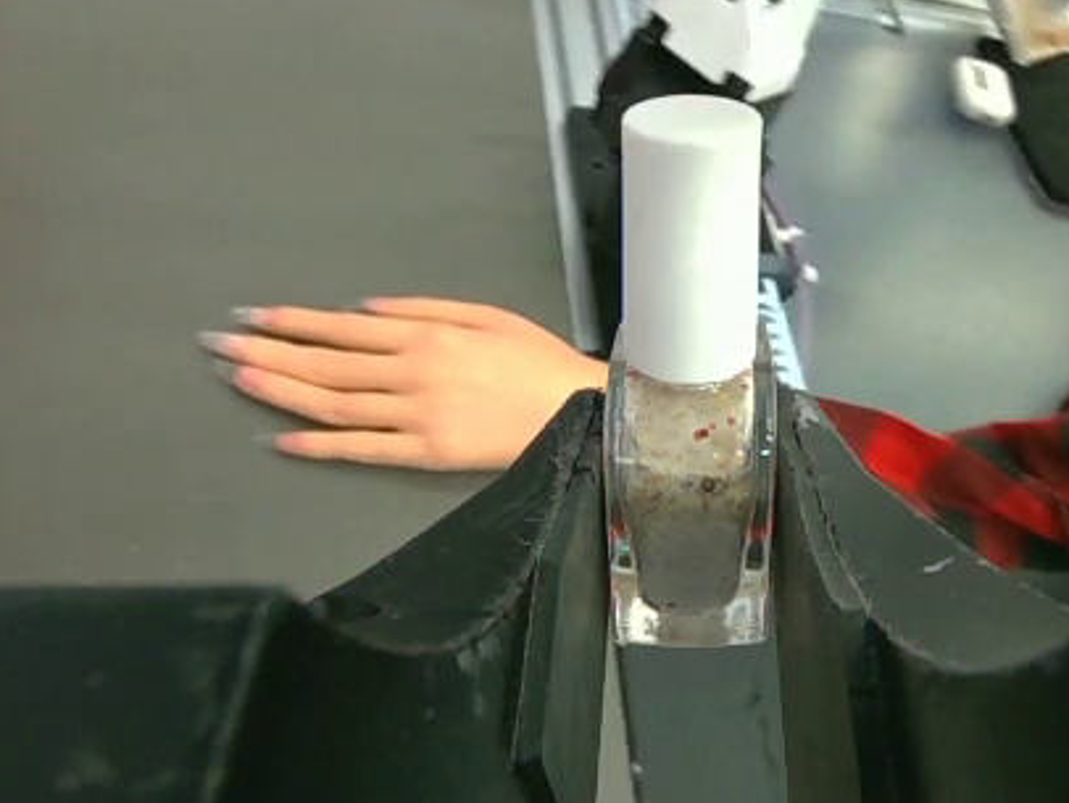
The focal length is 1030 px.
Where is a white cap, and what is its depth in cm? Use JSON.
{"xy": [691, 148], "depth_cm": 10.5}
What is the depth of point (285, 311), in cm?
48.0
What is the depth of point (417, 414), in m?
0.46
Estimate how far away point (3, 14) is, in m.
0.54
